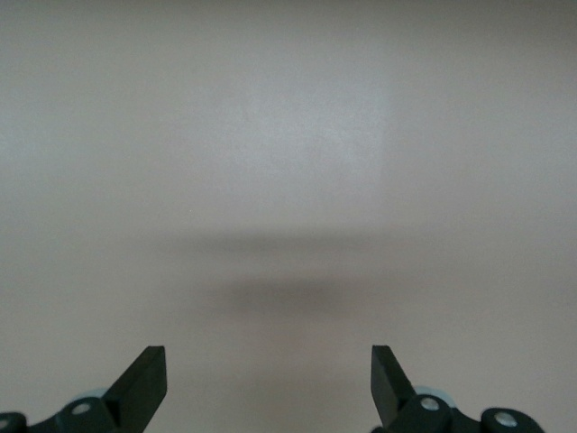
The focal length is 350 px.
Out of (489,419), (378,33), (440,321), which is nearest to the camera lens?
(489,419)

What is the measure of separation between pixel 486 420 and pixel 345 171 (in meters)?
0.416

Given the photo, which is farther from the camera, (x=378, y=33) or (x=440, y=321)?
(x=440, y=321)

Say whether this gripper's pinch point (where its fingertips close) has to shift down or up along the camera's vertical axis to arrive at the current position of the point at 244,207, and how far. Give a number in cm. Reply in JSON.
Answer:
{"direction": "up", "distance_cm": 8.1}

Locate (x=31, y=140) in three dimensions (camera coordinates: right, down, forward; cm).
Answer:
(-37.0, -11.4, 49.2)

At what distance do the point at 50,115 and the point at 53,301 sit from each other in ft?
0.891

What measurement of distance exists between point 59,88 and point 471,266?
2.090 ft

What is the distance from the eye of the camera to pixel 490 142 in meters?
0.485

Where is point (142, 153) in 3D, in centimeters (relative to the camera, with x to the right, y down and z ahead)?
(-21.0, -9.4, 49.3)

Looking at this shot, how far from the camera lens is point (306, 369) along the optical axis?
52.6 cm

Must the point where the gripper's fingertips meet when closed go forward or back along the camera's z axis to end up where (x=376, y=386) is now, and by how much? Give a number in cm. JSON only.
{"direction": "back", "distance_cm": 2.3}

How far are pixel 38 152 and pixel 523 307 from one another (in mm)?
739

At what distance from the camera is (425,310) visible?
0.514 m

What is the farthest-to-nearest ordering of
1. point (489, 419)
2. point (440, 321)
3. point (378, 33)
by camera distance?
point (440, 321)
point (378, 33)
point (489, 419)

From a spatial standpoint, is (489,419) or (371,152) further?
(371,152)

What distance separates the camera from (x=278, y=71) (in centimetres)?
47.8

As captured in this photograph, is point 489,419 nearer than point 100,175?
Yes

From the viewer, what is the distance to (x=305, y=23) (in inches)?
18.52

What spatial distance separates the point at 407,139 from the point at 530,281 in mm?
277

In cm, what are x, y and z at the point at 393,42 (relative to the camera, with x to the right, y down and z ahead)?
(13.9, -24.1, 47.2)

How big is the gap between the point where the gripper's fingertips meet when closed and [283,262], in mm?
344

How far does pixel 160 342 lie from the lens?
20.62 inches

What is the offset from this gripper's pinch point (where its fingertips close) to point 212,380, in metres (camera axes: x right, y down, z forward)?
(-0.110, 0.181, 0.366)

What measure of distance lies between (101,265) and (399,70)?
1.669 feet

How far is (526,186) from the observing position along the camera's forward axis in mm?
492

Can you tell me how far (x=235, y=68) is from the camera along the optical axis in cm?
47.8

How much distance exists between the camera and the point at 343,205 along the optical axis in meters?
0.498
